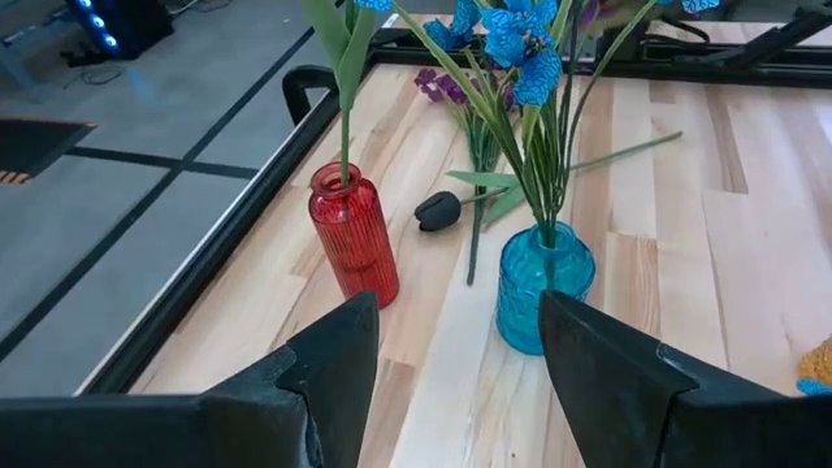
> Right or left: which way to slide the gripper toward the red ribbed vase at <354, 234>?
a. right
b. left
b
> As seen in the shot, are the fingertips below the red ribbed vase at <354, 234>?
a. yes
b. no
a
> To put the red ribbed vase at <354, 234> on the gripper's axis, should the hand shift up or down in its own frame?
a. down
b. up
a
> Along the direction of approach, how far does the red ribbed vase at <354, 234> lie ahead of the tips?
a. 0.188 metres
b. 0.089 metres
a
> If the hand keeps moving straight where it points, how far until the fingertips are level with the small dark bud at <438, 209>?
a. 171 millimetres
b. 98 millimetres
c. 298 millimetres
c
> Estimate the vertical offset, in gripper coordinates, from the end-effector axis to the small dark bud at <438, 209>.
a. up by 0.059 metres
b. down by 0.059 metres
b
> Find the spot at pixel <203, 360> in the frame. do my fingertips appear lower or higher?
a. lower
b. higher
b
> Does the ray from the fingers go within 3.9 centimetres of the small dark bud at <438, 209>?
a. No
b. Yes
a
